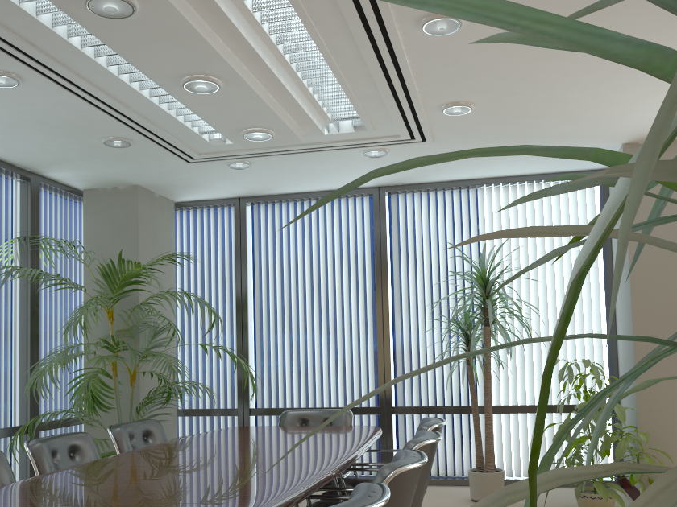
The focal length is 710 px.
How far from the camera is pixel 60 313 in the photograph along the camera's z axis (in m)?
6.99

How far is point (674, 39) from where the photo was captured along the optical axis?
409 cm

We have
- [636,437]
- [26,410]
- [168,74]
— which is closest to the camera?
[168,74]

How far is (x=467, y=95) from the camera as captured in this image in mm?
4876

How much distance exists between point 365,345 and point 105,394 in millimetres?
2573

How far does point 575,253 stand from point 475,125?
2.19 m

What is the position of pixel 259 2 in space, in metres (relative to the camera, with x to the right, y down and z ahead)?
(-0.39, -1.26, 3.68)

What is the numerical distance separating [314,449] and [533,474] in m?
4.06

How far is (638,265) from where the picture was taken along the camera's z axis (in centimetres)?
592

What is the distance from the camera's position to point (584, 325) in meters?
6.90

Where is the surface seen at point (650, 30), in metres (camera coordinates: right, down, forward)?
(1.70, -1.21, 3.97)

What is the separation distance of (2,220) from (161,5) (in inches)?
149

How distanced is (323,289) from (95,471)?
410cm

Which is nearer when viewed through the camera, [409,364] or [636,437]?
[636,437]

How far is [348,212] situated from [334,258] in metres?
0.52

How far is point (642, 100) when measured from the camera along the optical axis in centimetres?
505

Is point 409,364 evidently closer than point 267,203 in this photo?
Yes

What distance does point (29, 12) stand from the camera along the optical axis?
3.61 meters

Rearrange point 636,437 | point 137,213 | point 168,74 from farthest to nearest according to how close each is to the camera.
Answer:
point 137,213
point 636,437
point 168,74

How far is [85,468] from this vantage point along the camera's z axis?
370 cm

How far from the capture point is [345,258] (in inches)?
295

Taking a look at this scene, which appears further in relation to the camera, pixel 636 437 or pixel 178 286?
pixel 178 286

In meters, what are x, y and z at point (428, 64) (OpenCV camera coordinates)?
(0.54, -1.13, 4.36)
